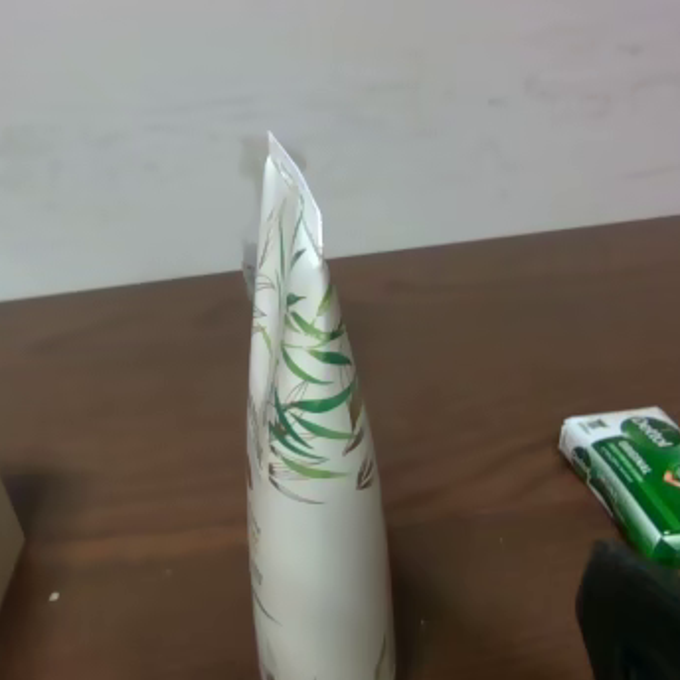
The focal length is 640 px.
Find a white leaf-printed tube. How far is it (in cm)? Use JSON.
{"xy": [313, 455], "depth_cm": 16.8}
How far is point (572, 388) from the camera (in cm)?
40.4
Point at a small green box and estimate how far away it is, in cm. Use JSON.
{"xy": [665, 485], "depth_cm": 28.9}
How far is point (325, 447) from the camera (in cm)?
16.7
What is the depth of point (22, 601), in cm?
30.5
